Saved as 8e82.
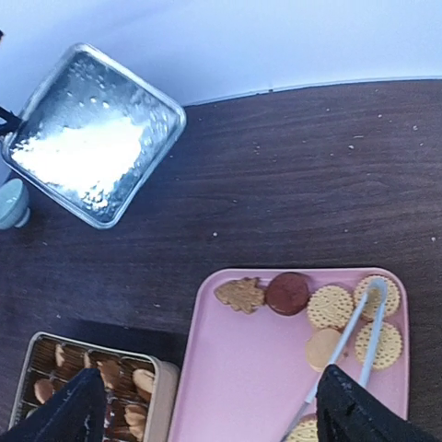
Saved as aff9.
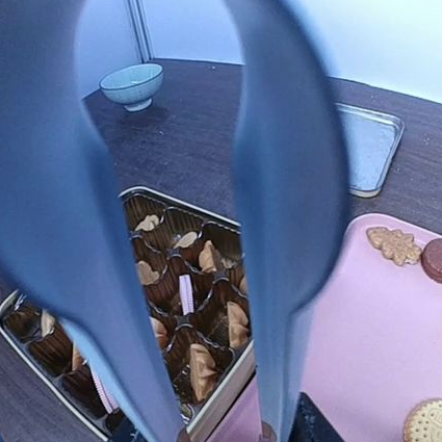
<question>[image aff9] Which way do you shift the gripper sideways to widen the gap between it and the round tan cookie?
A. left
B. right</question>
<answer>A</answer>
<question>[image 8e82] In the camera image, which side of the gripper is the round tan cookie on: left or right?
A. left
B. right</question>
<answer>B</answer>
